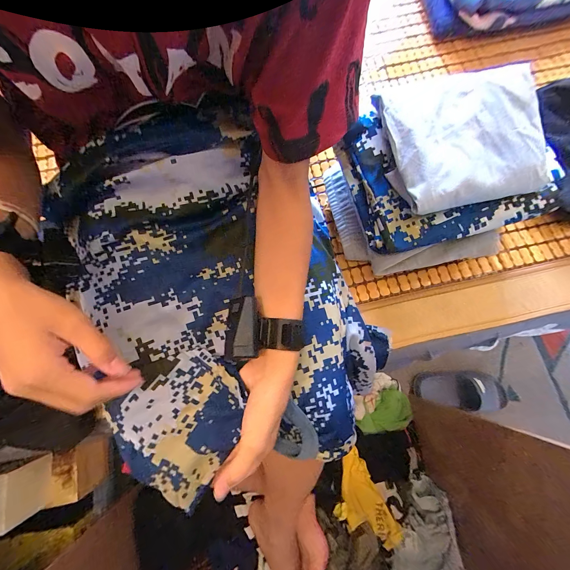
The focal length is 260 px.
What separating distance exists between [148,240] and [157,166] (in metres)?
0.097

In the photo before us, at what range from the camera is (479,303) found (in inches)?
17.77

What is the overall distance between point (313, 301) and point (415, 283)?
0.216m

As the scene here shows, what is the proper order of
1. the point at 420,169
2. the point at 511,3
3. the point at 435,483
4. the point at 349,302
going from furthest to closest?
1. the point at 435,483
2. the point at 511,3
3. the point at 349,302
4. the point at 420,169

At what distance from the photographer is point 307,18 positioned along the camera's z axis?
0.659 ft

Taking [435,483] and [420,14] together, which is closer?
[420,14]

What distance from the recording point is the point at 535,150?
333 millimetres

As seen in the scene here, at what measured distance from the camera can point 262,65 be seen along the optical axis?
238mm

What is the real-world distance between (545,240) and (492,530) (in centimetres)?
69.3

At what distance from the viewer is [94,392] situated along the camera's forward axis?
9.46 inches

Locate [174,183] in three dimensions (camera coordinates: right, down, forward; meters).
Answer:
(-0.143, -0.131, 0.334)

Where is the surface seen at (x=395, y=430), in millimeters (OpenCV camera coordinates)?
(329, 435, 773)

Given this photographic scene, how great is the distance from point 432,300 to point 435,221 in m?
0.154

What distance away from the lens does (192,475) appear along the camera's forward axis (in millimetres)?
326

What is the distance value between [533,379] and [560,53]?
3.226 ft

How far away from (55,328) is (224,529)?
689mm

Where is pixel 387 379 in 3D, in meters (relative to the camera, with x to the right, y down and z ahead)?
(0.350, 0.322, 0.887)

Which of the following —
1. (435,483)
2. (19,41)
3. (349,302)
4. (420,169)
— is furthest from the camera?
(435,483)

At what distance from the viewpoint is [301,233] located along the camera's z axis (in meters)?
0.313

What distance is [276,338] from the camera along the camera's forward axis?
0.969 ft

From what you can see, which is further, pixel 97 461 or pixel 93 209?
pixel 97 461

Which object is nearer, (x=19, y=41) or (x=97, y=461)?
(x=19, y=41)

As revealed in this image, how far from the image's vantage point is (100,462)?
613 millimetres
